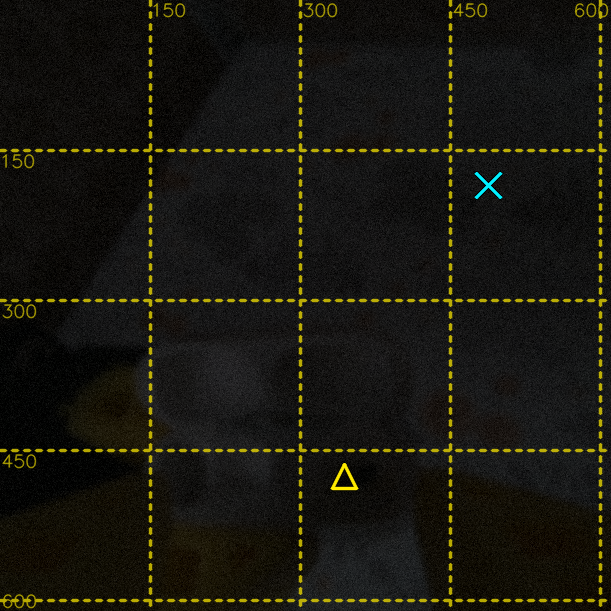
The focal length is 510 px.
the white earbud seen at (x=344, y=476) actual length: 2.2cm
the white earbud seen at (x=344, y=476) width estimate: 1.5cm
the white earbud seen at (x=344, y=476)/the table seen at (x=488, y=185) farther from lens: The table
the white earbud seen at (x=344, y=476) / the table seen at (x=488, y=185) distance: 45.2cm
